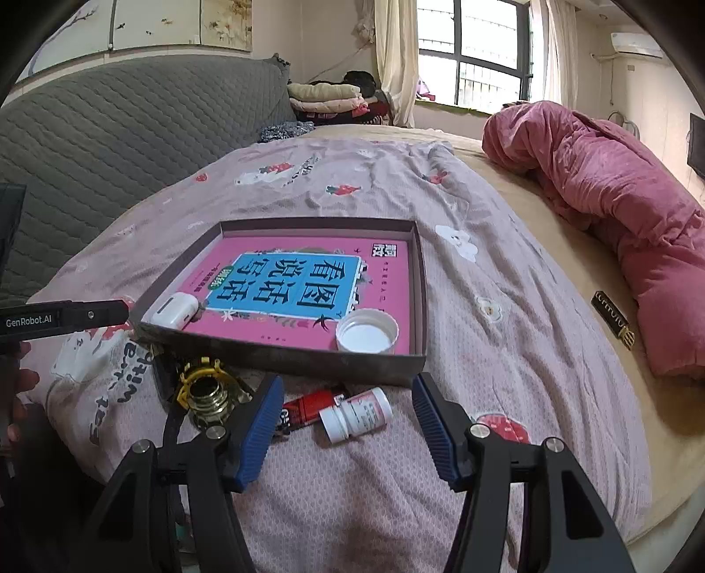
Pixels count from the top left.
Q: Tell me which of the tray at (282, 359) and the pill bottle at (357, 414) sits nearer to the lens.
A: The pill bottle.
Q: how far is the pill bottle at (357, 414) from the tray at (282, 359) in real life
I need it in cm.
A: 7.2 centimeters.
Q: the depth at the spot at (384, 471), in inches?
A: 6.1 inches.
